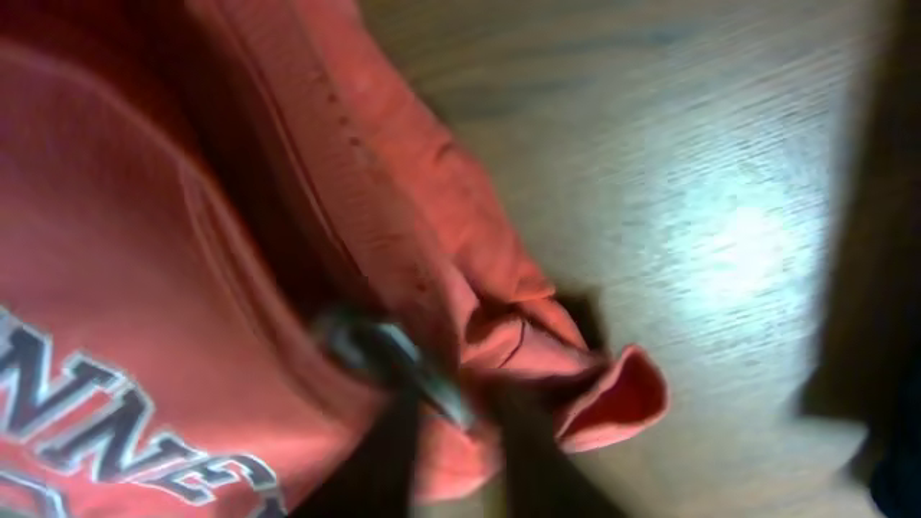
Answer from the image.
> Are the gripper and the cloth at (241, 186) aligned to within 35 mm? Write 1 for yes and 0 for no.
0
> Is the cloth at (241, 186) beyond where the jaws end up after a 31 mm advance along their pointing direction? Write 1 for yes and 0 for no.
1
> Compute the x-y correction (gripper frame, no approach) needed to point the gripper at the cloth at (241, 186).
71 mm left, then 29 mm up
